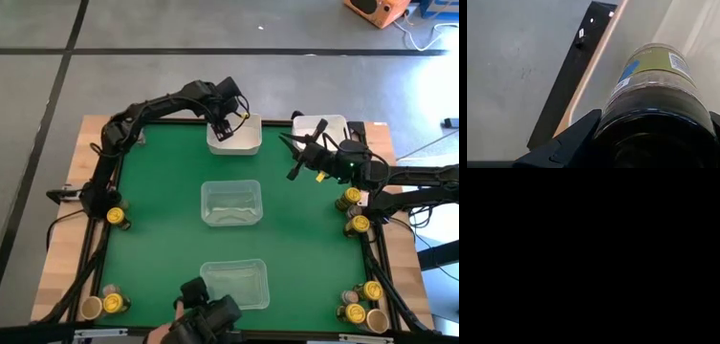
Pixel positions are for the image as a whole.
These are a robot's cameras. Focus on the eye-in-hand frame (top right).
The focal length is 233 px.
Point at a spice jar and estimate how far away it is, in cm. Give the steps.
Pixel: (656, 104)
Edges: (598, 126), (713, 126)
Apparent size = 713 - 598 = 115 px
Real size: about 3.6 cm
Depth = focal length * real size / apparent size = 233 * 3.6 / 115 = 7.3 cm
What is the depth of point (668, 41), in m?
0.19
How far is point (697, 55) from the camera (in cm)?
18.2
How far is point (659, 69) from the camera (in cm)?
10.4
